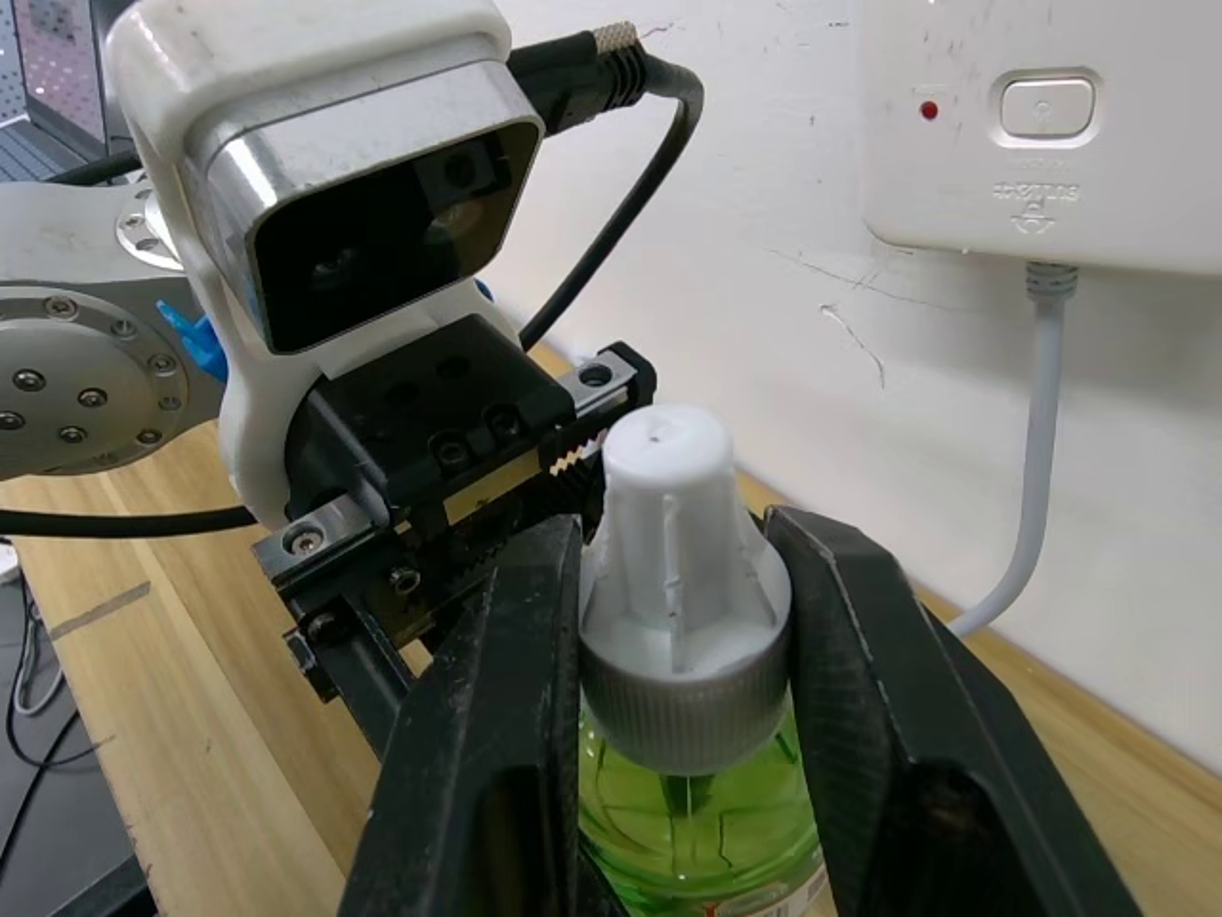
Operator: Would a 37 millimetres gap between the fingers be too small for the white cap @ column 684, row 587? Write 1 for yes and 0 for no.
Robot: 0
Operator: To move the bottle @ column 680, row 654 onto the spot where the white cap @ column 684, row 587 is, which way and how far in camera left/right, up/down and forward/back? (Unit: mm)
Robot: right: 0 millimetres, up: 7 millimetres, back: 1 millimetre
